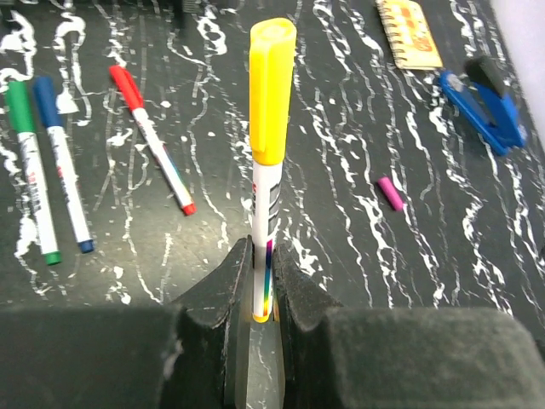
Prompt: From the camera, how far is the spot at (430, 21)?
A. 28.4 inches B. 19.7 inches C. 13.7 inches D. 41.0 inches
Response: B.

Prompt: The spot at (171, 34): less than 5 inches from camera?
A. Yes B. No
Response: B.

Prompt: Let me know the depth of the spot at (40, 238).
A. 5.7 inches B. 9.3 inches
Response: B.

Prompt: Distance of the spot at (256, 131) from the lens?
A. 2.7 inches B. 3.9 inches
Response: B.

Prompt: the spot at (124, 238) or the spot at (157, 353) nearer to camera
A. the spot at (124, 238) B. the spot at (157, 353)
Response: B.

Prompt: Kindly provide the distance between the spot at (256, 131) and the spot at (430, 21).
A. 21.2 inches B. 42.9 inches
Response: A.

Prompt: Quick sanity check: the spot at (425, 142) more than 11 inches out from the camera?
A. No B. Yes
Response: B.

